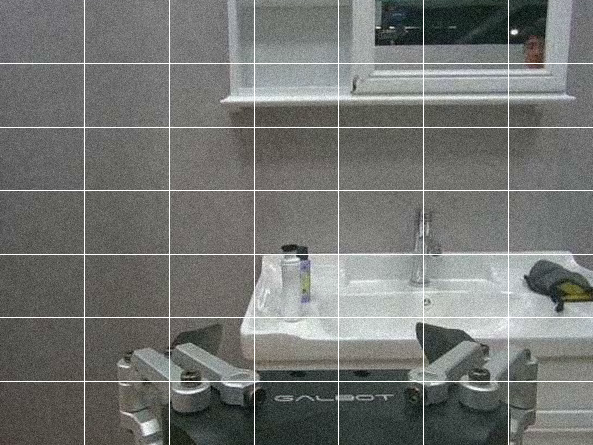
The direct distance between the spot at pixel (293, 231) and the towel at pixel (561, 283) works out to 25.2 in.
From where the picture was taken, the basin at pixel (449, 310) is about 40.3 in away.
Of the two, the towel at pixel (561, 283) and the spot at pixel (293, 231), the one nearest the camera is the towel at pixel (561, 283).
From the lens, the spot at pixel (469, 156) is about 43.6 in away.
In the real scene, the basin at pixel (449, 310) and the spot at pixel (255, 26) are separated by 32.9 in, point to point.
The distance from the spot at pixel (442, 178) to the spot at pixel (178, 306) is 30.8 in.
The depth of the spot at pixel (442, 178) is 43.9 in.
